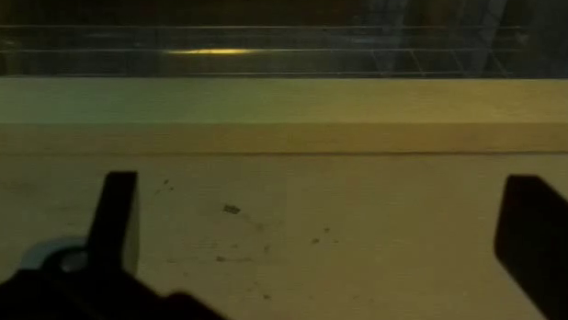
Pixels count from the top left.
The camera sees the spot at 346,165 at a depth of 27.4 cm.
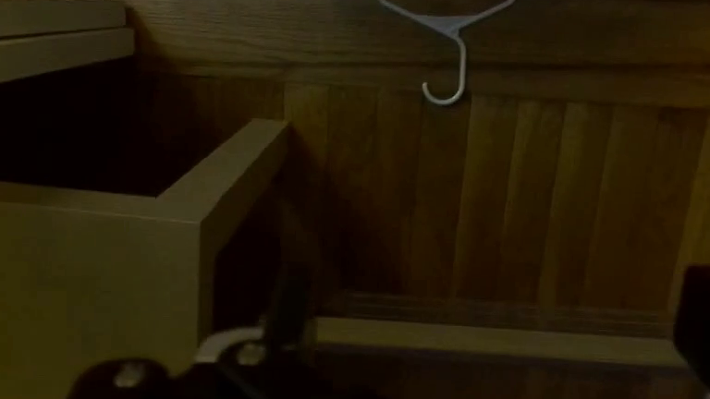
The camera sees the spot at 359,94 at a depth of 94.4 cm.
